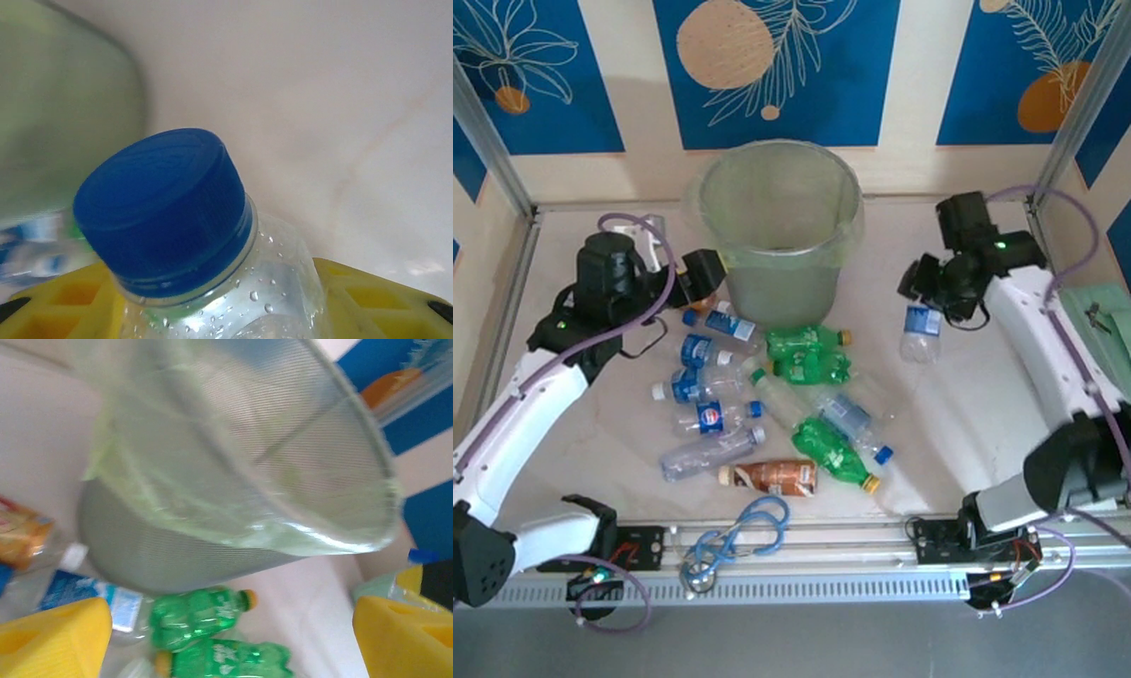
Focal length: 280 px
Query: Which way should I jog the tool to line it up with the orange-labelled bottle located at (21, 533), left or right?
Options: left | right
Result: left
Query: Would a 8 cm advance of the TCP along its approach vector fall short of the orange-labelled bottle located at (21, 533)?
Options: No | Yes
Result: Yes
